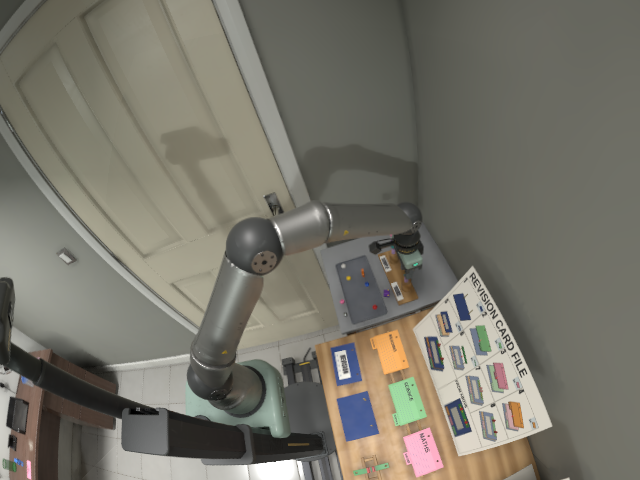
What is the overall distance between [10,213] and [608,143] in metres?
1.717

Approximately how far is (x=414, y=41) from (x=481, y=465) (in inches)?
44.72

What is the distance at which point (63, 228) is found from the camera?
757 mm

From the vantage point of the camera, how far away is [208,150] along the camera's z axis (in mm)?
732

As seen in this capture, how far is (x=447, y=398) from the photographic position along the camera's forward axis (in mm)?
594

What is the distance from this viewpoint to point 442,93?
55.7 centimetres

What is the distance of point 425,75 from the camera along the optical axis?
594mm

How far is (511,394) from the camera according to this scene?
0.417 m

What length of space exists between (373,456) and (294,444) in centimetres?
28.4

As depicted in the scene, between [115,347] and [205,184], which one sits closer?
[205,184]

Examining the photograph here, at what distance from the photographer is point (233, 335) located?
477 mm

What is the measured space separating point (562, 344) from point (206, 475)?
1.868 m

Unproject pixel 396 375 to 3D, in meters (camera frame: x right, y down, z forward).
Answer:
(0.222, 0.394, 0.709)

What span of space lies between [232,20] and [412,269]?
77.2 cm

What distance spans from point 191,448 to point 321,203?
1.597 ft

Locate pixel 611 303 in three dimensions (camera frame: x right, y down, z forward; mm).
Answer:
(423, 92, 227)

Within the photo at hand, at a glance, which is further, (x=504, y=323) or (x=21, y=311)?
(x=21, y=311)

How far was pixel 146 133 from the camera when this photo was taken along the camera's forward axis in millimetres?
647

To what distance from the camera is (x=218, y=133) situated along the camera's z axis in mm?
710

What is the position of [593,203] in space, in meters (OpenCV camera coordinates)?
(0.379, -0.051, 0.242)

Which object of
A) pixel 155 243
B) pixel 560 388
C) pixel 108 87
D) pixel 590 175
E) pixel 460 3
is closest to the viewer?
pixel 590 175

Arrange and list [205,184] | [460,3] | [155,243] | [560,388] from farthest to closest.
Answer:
[155,243]
[205,184]
[560,388]
[460,3]

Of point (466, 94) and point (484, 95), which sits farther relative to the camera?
point (466, 94)
